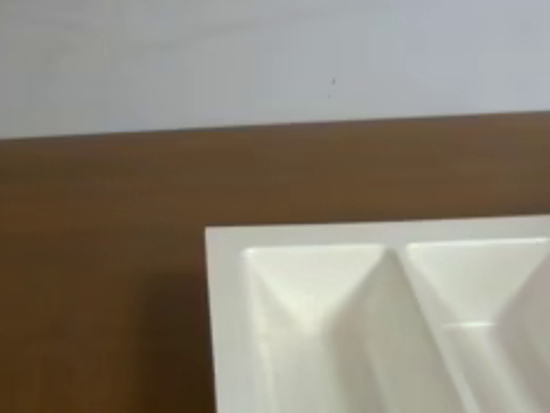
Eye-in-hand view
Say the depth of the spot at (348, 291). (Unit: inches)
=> 14.9
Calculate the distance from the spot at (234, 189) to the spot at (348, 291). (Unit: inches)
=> 6.9
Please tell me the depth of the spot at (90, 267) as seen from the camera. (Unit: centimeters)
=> 44.4
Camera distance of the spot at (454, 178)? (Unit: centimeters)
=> 55.4
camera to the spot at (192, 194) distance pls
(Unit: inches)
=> 20.6
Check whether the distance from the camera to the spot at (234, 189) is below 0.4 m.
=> No
